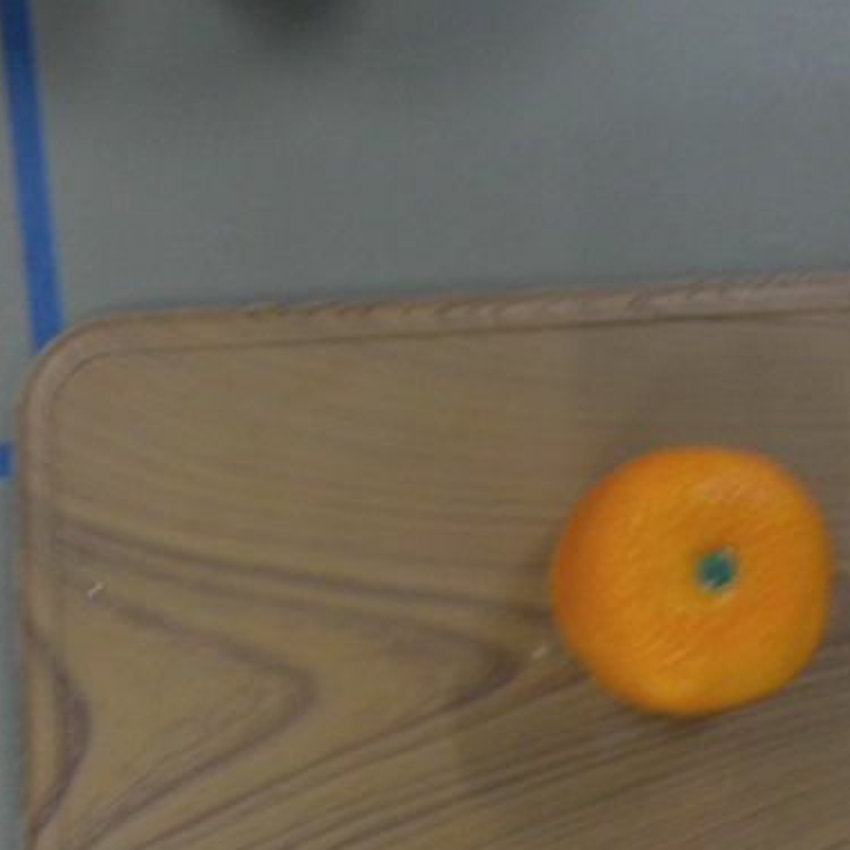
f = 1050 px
gripper opening for the orange at (691, 579) - 70 millimeters
